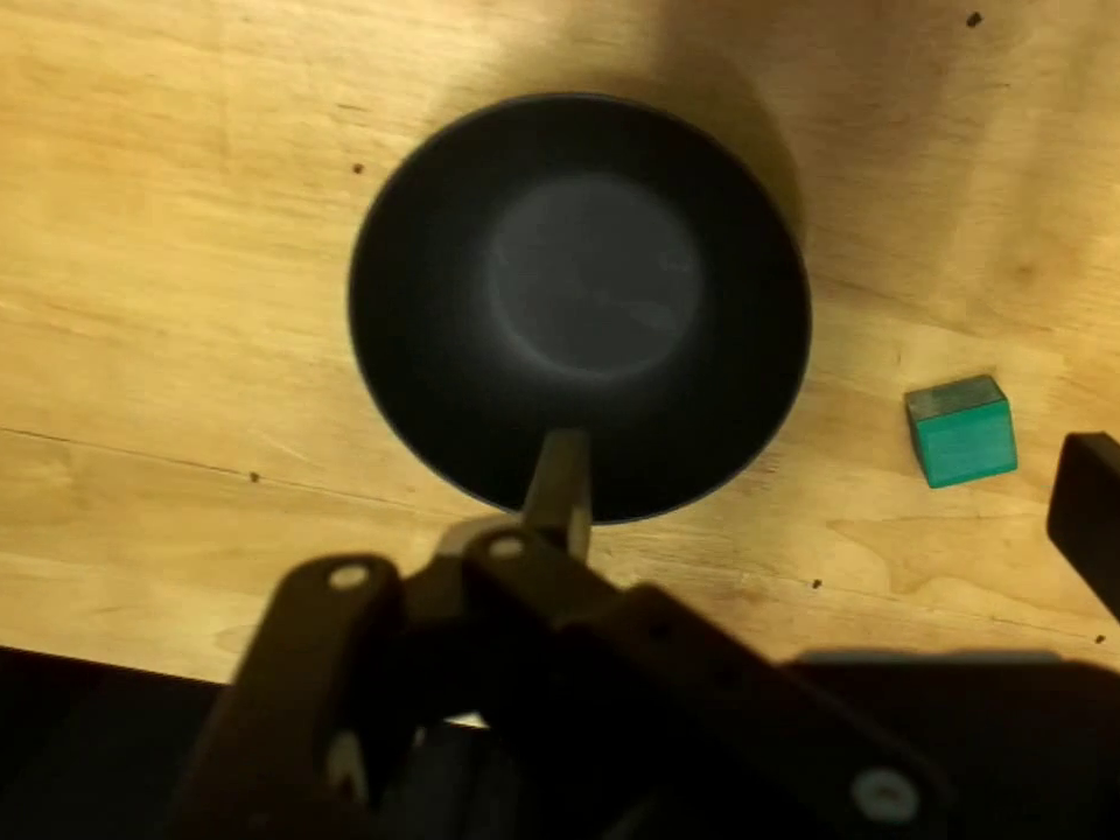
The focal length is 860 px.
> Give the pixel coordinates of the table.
(96, 233)
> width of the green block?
4.5 cm
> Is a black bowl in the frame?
yes
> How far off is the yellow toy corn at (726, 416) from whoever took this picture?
The camera can't see the yellow toy corn from here.
